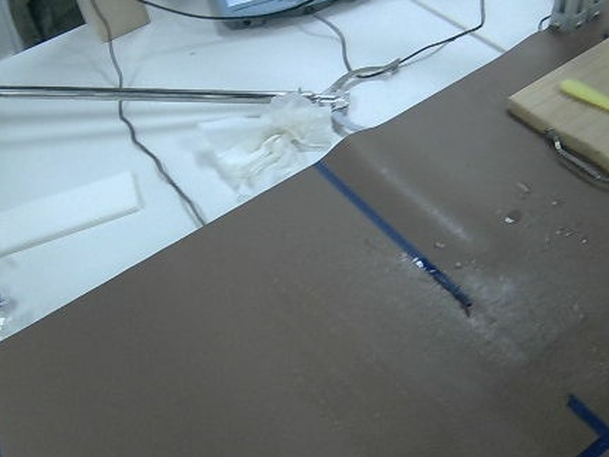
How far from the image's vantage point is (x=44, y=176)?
3.096ft

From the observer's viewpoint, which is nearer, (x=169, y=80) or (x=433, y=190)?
(x=433, y=190)

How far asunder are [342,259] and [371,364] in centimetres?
11.4

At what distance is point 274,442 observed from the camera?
1.744 ft

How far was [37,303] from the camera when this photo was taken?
792 millimetres

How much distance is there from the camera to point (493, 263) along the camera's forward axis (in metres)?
0.602

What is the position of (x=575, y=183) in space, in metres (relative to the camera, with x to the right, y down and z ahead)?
(0.265, -0.044, 0.645)

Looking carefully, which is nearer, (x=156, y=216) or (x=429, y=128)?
(x=429, y=128)

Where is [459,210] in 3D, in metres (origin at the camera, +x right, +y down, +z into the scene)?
(0.151, -0.017, 0.646)

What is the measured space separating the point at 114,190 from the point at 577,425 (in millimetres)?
639

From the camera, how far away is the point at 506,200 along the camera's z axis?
2.114 feet

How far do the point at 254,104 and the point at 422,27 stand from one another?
29.0 centimetres

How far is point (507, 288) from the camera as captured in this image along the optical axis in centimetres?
58.2

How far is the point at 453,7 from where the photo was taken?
3.383 ft

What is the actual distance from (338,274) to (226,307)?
11.0cm

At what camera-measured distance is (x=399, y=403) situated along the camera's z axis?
0.533 m

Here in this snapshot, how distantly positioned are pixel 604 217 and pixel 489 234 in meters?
0.106

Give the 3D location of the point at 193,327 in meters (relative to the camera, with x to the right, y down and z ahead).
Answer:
(-0.102, 0.091, 0.612)

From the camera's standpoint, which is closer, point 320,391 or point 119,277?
point 320,391

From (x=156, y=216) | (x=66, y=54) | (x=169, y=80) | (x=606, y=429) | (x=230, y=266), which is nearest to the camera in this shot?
(x=606, y=429)

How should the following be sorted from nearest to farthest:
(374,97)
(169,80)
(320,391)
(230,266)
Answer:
(320,391), (230,266), (374,97), (169,80)

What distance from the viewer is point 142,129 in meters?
0.974

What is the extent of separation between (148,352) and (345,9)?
703 millimetres
